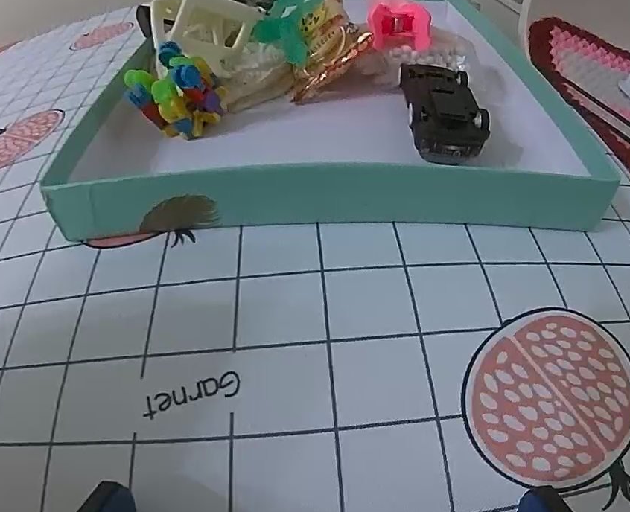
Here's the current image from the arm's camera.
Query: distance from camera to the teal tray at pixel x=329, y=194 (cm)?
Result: The teal tray at pixel x=329, y=194 sits about 16.1cm away.
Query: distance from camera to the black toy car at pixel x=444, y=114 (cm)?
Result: The black toy car at pixel x=444, y=114 sits about 18.2cm away.
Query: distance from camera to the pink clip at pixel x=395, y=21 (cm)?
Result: The pink clip at pixel x=395, y=21 sits about 22.0cm away.
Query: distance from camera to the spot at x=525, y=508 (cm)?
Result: The spot at x=525, y=508 sits about 8.9cm away.
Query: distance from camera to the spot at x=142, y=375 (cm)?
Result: The spot at x=142, y=375 sits about 12.8cm away.
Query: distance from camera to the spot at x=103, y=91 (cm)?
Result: The spot at x=103, y=91 sits about 20.7cm away.
